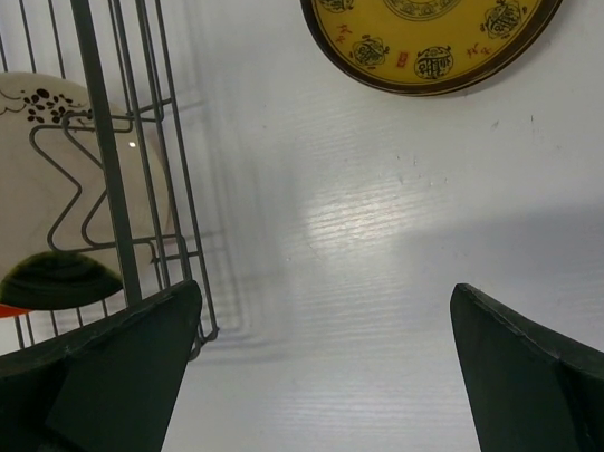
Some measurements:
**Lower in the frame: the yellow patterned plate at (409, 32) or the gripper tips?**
the gripper tips

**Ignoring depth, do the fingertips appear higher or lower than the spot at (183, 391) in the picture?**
higher

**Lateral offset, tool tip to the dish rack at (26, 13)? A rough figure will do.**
27 centimeters left

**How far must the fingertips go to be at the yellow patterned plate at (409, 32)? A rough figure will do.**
19 centimeters

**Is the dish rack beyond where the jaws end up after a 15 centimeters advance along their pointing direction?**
yes

